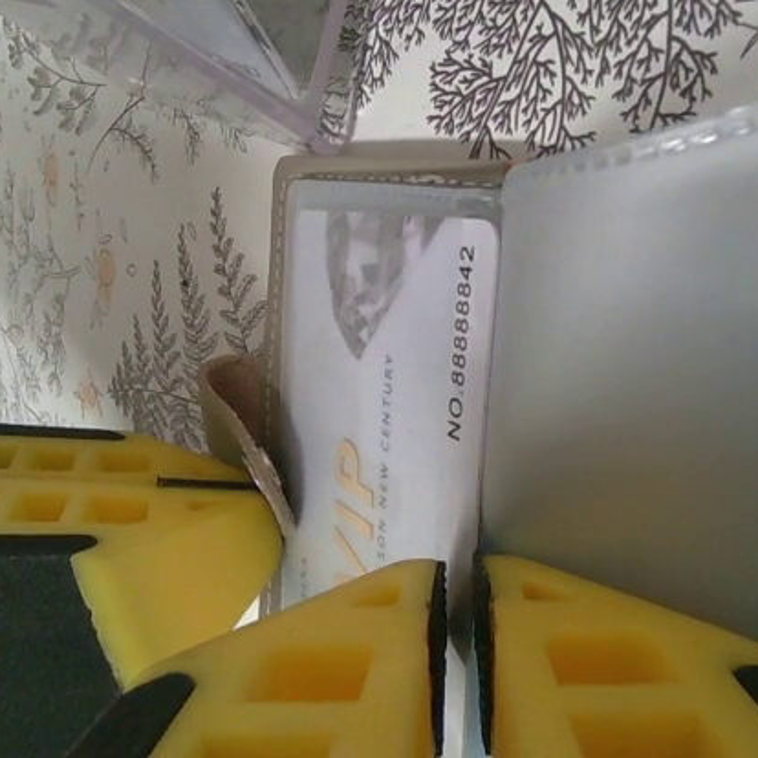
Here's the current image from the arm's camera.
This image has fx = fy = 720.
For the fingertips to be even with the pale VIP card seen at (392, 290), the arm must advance 1.1in.
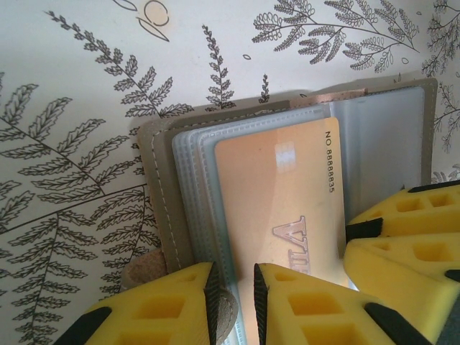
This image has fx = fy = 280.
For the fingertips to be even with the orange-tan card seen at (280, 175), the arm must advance 0.8in.
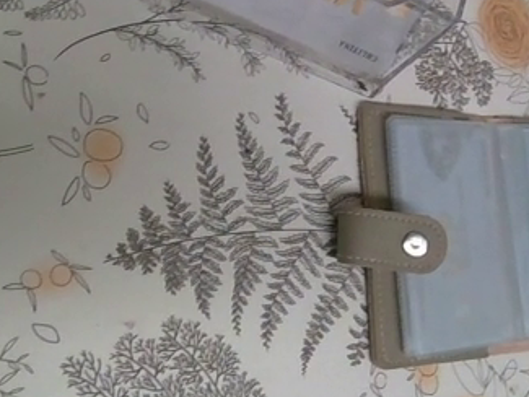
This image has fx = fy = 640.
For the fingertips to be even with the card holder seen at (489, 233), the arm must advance 6.2in.
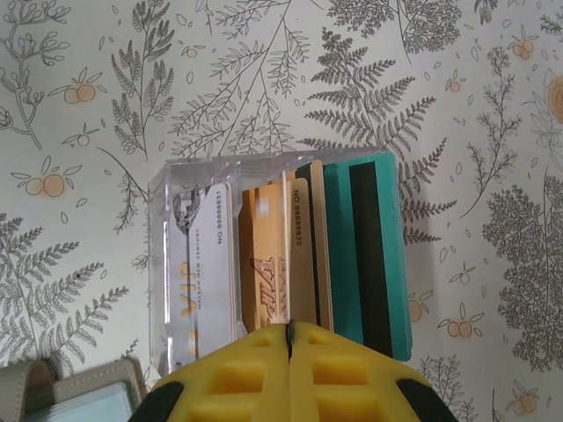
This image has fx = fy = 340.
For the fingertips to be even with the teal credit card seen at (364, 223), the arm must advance 2.6in.
